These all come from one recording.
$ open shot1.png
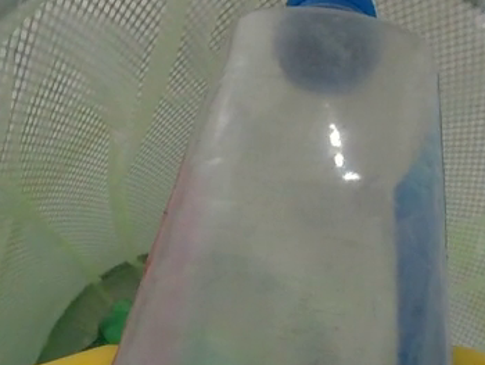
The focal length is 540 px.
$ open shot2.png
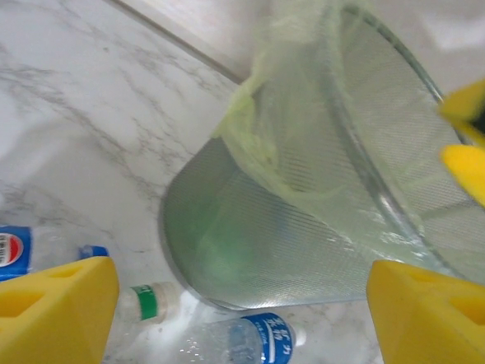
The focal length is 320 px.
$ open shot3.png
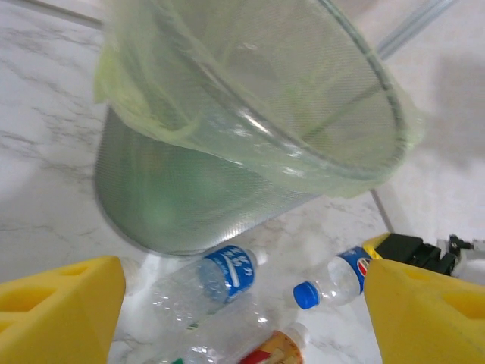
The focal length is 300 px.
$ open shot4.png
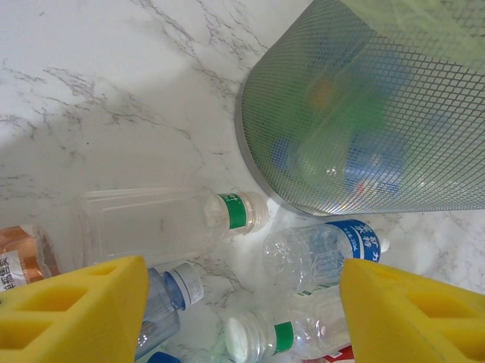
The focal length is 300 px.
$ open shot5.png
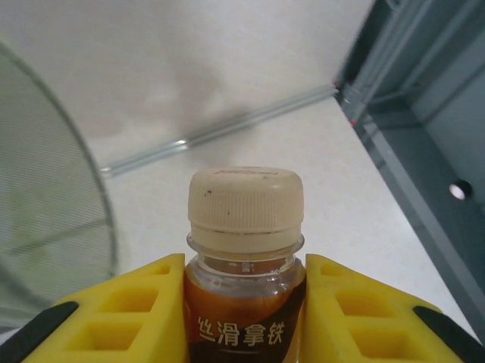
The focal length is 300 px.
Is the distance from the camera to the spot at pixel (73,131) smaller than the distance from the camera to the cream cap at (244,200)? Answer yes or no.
No
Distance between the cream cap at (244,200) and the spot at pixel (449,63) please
310.9 cm
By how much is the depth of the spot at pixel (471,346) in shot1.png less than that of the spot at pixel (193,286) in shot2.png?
9.4 cm
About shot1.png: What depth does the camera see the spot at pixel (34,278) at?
25.2 cm
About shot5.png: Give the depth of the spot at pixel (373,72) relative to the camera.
256.7 cm
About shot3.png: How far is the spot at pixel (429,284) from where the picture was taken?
7.3 cm
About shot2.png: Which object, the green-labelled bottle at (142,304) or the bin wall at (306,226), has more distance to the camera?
The green-labelled bottle
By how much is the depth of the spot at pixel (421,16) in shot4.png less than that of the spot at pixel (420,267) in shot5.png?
66.3 cm
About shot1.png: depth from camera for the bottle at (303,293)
7.5 cm
